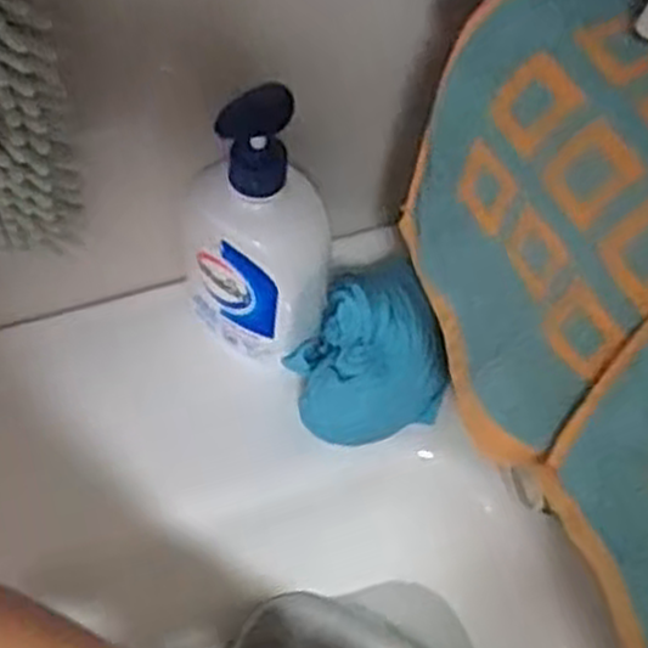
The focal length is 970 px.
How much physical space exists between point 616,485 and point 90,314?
1.210ft

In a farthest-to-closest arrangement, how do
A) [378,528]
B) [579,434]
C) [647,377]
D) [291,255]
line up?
[378,528]
[291,255]
[579,434]
[647,377]

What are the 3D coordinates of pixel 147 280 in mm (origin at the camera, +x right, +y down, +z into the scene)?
(-117, -29, 637)

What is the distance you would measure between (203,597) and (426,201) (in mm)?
283

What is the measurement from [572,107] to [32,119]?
0.230 m

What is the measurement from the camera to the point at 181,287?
0.646m

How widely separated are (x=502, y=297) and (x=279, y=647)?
0.282 m

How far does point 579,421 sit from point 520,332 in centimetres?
4.9

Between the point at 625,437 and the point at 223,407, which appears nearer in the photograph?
the point at 625,437

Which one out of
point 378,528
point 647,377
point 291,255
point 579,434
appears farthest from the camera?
point 378,528

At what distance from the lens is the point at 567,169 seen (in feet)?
1.270

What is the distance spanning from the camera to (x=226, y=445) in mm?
639

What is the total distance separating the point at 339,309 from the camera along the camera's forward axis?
1.870ft

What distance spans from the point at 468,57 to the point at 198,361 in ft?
0.972

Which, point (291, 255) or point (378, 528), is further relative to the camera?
point (378, 528)

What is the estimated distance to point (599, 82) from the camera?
1.266 ft

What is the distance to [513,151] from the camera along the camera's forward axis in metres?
0.406

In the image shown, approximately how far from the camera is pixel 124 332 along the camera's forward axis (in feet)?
2.097

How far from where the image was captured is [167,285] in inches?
25.29

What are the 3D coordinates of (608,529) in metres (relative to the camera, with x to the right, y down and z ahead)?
(0.117, 0.085, 0.402)

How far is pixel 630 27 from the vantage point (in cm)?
39.6

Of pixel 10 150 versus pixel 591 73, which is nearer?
pixel 591 73

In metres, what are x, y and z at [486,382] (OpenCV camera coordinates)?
(0.076, 0.028, 0.458)
